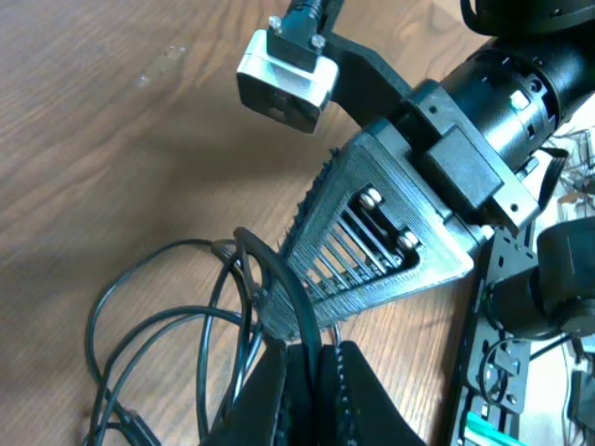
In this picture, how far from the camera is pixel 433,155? 13.8 cm
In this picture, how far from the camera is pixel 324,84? 17.2 cm
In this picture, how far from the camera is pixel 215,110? 45.1 cm
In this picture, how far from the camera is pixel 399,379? 37.6 cm
